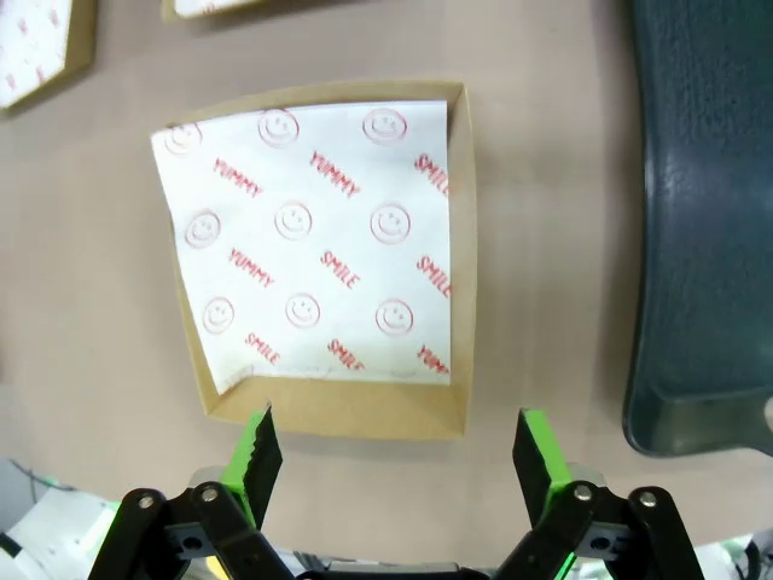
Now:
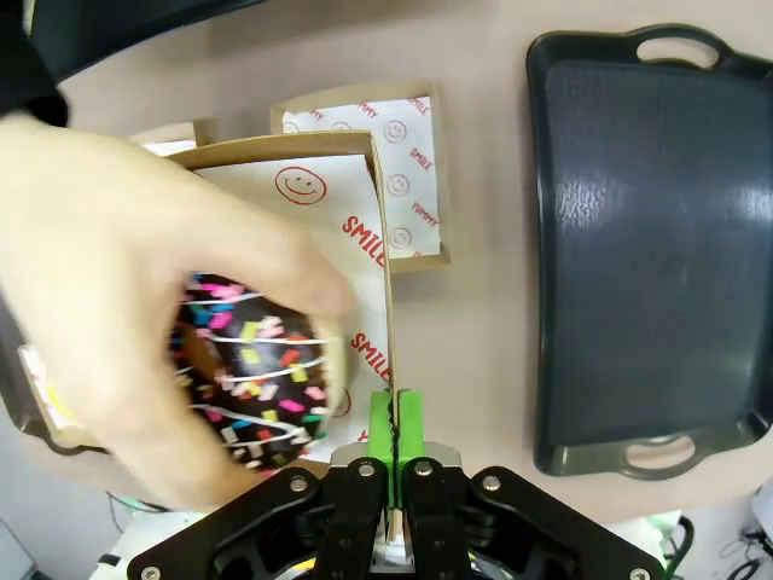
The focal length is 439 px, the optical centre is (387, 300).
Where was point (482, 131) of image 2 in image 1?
out of view
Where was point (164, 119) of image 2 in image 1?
out of view
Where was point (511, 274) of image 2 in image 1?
[568, 26]
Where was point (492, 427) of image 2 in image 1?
[536, 350]
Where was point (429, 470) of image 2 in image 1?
on the gripper
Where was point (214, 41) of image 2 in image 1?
out of view
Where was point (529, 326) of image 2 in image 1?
[610, 130]
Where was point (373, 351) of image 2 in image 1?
moved
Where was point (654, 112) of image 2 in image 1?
out of view
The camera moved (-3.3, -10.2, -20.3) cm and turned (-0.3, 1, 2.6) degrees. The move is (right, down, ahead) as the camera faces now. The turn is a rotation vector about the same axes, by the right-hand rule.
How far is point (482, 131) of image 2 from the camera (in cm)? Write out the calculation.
Match in image 1: out of view, so can't triangulate
Depth: about 32.6 cm
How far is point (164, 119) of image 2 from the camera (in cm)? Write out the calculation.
Match in image 1: out of view, so can't triangulate
Depth: about 35.8 cm
